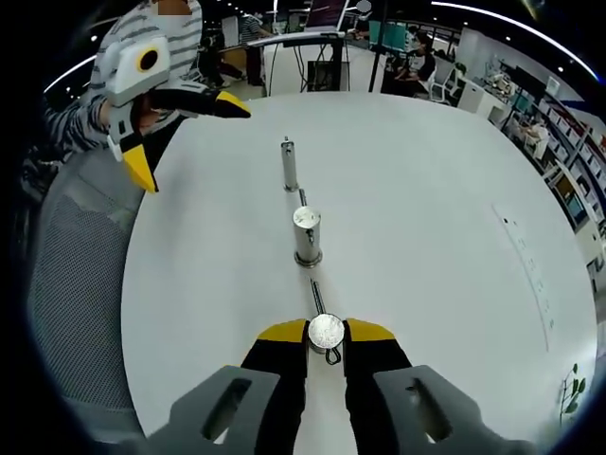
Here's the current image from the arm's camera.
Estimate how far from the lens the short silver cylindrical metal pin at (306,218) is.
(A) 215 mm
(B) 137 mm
(B)
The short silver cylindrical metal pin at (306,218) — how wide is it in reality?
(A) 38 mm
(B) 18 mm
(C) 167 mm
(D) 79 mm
(B)
